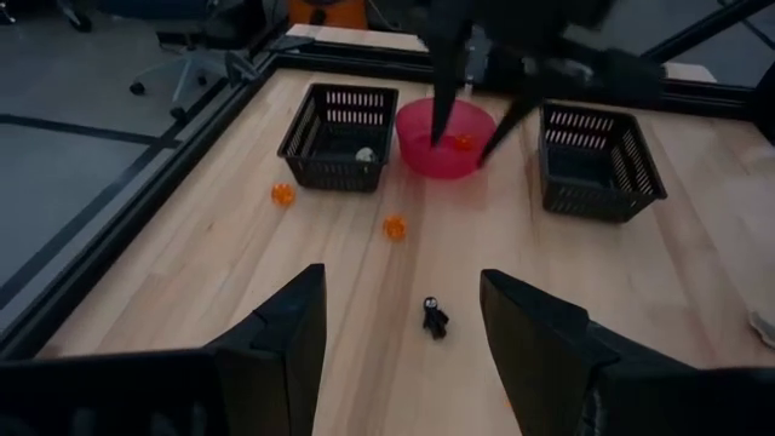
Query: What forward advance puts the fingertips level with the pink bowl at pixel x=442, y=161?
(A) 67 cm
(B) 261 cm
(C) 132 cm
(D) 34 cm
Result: (D) 34 cm
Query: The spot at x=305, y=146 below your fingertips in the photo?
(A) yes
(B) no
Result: (B) no
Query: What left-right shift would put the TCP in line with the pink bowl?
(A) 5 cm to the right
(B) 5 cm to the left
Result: (A) 5 cm to the right
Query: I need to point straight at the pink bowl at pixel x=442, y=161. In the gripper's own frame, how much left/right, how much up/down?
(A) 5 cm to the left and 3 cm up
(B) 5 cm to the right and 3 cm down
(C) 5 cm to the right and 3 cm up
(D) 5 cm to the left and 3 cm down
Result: (B) 5 cm to the right and 3 cm down
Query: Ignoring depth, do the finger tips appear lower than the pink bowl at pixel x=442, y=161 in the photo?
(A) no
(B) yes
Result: (B) yes
